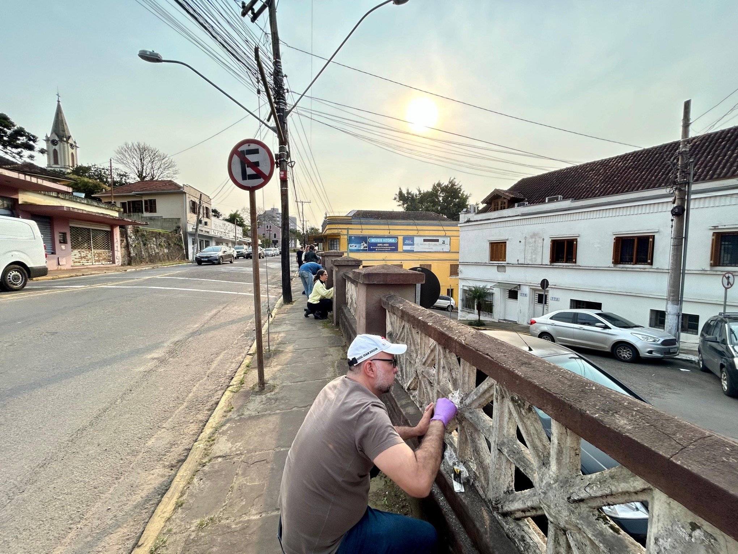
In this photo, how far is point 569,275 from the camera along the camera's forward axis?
18.6m

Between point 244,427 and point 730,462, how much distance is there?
142 inches

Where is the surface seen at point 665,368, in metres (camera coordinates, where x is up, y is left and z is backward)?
(-2.89, -9.34, -11.05)

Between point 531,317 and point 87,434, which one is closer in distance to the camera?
point 87,434

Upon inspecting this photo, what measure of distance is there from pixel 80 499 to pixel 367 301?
2734mm

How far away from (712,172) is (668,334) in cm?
705

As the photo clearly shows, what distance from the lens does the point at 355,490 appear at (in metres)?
1.63

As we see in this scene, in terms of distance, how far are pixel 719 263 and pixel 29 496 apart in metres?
19.4

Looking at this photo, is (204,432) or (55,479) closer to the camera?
(55,479)

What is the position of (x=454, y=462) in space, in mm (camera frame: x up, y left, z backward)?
(-1059, -487, -2004)

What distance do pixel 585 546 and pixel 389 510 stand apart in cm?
155

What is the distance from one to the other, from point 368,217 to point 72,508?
126ft

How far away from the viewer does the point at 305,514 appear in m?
1.59

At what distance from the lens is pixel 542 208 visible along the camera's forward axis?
1970cm

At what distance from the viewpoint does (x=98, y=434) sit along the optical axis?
343 centimetres

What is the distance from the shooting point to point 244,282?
15.1 meters

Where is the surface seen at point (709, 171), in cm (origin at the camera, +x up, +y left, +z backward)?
(425, -1373, -1412)

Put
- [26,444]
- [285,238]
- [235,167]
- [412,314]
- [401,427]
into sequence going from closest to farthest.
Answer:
[401,427], [412,314], [26,444], [235,167], [285,238]

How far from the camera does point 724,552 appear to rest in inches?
30.0

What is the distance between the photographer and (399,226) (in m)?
34.4

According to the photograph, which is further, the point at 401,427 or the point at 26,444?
the point at 26,444

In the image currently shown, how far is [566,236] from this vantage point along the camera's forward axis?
61.1 ft

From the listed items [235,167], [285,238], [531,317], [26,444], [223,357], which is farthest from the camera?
[531,317]
